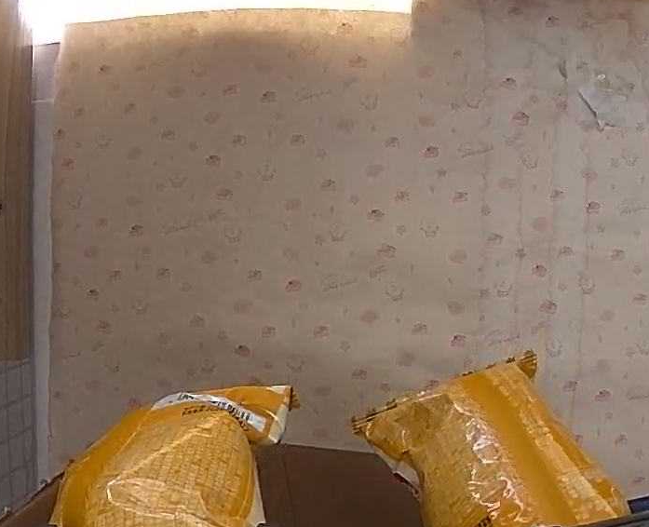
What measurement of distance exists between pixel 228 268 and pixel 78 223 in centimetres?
10.7

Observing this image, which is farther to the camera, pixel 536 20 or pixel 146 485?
pixel 536 20

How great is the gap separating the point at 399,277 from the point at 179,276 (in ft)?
0.462

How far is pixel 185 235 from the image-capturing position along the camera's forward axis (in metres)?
0.441

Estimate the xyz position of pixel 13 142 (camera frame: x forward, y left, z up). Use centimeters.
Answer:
(42.3, 20.1, 8.5)

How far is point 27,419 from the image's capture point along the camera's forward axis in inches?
17.52

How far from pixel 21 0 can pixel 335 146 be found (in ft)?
0.776

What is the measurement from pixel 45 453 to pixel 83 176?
0.667 ft

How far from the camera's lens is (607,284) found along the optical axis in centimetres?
42.2

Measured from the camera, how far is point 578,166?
41.9cm

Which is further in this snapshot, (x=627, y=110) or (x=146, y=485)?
(x=627, y=110)

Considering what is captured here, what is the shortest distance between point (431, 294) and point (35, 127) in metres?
0.287

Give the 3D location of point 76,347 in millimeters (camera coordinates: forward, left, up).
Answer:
(450, 168, -56)

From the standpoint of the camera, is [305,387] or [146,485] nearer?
[146,485]

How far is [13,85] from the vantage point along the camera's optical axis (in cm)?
42.0

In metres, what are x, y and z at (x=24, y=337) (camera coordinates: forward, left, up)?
(0.443, 0.205, -0.048)

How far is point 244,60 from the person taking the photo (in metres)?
0.437

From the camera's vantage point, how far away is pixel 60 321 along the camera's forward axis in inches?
17.71

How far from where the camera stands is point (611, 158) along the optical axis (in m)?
0.417

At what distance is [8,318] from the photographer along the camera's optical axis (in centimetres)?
42.0
